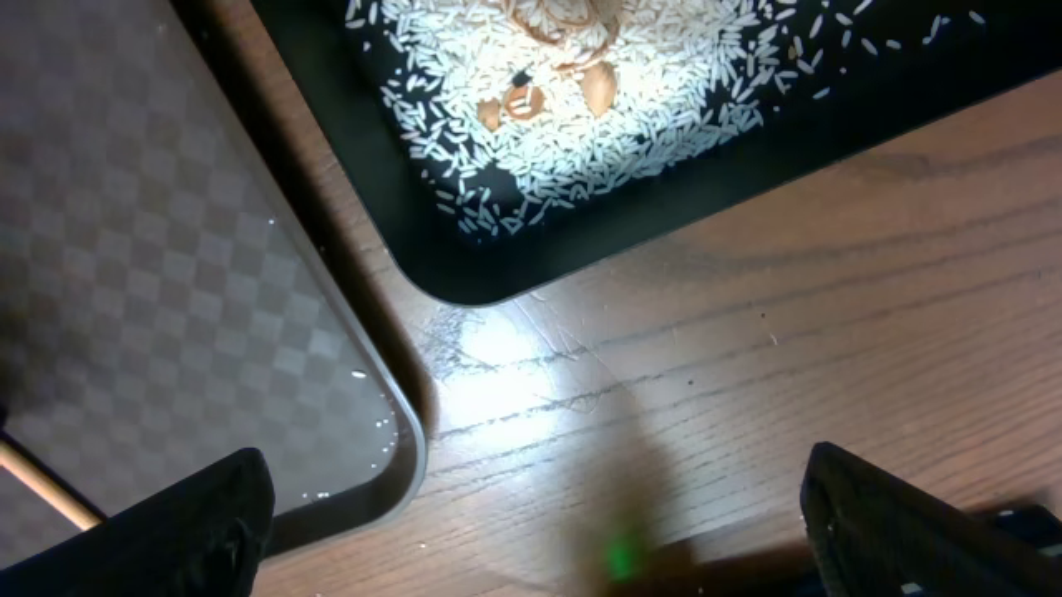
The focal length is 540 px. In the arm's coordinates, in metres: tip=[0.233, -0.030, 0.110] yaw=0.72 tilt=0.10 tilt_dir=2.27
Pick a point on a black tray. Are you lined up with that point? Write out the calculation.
Black tray: pixel (905, 88)
Going straight down, the gripper lands at: (526, 283)
Gap right in the picture ~ 0.124 m
Gap up in the picture ~ 0.071 m
Picture right, in the arm's axes = (cos(yaw), sin(yaw)) = (cos(0.72), sin(0.72)) = (0.752, 0.659)
Picture up, in the arm's axes = (-sin(yaw), cos(yaw)) = (-0.659, 0.752)
Move = gap right * picture right + gap up * picture up = 0.124 * (0.752, 0.659) + 0.071 * (-0.659, 0.752) = (0.046, 0.135) m
Target = tip + move = (0.233, -0.030) + (0.046, 0.135) = (0.279, 0.105) m
Length of the move = sqrt(0.046**2 + 0.135**2) = 0.143 m
Lined up (within 0.02 m)? 0.143 >= 0.02, so no
